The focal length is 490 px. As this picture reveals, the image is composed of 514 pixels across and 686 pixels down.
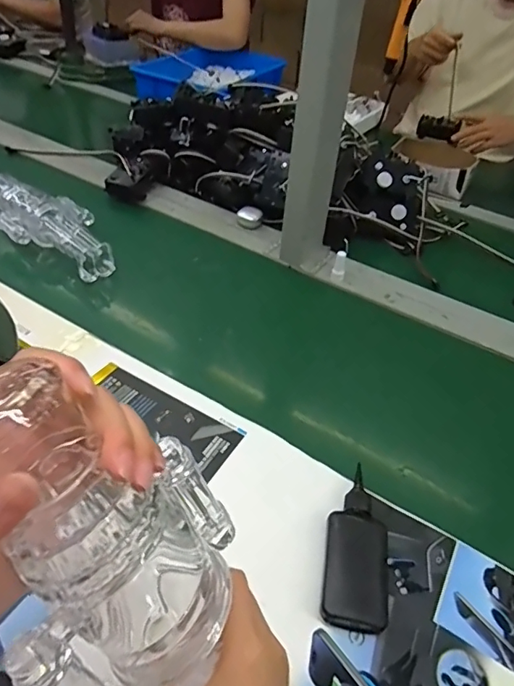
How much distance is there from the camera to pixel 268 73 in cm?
132.6

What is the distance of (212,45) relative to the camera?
4.602 ft

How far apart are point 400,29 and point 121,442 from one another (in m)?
1.103

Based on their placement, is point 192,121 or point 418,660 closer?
point 418,660

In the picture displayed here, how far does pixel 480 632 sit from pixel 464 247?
0.676 metres

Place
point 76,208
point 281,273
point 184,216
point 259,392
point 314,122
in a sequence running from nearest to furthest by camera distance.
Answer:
point 314,122
point 76,208
point 184,216
point 281,273
point 259,392

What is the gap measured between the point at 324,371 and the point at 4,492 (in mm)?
896

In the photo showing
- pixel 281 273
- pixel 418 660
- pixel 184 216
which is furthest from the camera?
pixel 281 273

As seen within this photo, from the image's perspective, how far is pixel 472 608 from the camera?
0.432 meters

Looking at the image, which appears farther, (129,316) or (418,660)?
(129,316)

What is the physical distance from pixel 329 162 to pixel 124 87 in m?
0.933

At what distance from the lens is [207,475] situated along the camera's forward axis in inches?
20.04

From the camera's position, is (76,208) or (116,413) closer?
(116,413)

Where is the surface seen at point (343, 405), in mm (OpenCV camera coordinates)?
(186, 132, 1054)

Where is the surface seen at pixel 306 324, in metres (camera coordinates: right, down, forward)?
(0.106, -0.041, 1.039)

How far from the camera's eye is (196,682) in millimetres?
300

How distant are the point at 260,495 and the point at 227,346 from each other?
0.627 metres

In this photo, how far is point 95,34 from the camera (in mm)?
1372

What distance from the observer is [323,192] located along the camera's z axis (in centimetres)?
72.6

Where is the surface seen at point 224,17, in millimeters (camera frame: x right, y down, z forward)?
(-95, -944, 1369)

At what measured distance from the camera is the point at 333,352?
1039 mm

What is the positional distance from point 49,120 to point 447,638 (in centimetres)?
193.9

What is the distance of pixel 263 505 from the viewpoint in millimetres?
487
